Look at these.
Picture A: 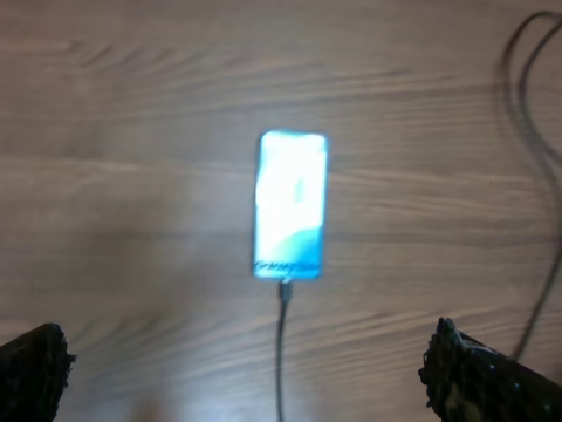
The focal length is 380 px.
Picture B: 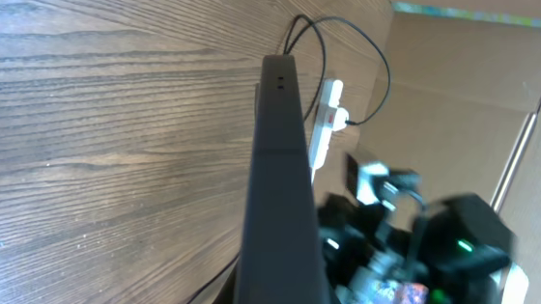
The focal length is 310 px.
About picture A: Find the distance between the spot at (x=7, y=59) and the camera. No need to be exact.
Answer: 0.36 m.
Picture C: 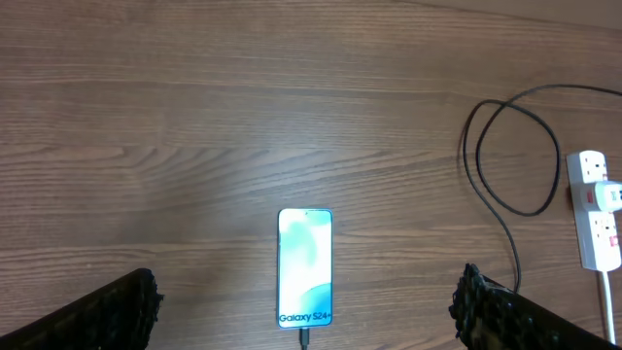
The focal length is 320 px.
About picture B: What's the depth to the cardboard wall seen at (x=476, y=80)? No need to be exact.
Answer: 0.87 m.
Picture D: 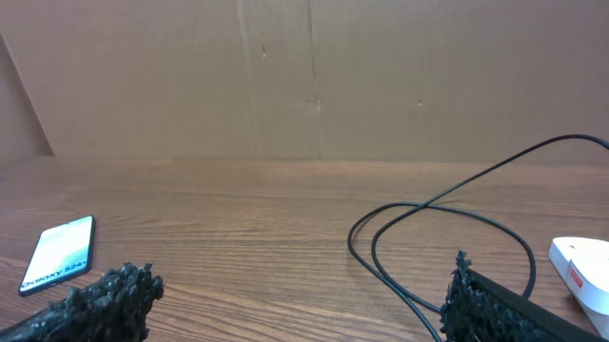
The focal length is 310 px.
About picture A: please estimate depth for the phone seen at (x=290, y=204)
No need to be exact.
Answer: 0.42 m.
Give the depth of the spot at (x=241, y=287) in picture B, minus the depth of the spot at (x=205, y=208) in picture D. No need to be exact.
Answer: -0.46 m.
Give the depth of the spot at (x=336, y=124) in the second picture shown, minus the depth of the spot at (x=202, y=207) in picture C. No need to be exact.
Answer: 0.26 m.
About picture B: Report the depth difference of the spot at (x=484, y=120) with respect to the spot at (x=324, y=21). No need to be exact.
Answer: 0.27 m.
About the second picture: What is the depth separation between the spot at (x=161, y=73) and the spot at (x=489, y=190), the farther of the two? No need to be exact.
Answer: 0.55 m.
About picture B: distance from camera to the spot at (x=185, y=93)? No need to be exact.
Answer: 0.37 m.
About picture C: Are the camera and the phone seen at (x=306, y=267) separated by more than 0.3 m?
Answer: Yes.
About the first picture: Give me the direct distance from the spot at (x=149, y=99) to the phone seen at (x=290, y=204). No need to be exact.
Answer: 0.19 m.
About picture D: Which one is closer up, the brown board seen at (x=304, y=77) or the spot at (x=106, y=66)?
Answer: The brown board seen at (x=304, y=77).
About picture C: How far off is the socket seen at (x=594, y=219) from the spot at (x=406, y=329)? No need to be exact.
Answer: 0.38 m.
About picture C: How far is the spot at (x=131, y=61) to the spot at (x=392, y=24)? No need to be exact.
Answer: 0.40 m.
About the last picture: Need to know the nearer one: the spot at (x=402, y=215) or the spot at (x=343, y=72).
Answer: The spot at (x=402, y=215).
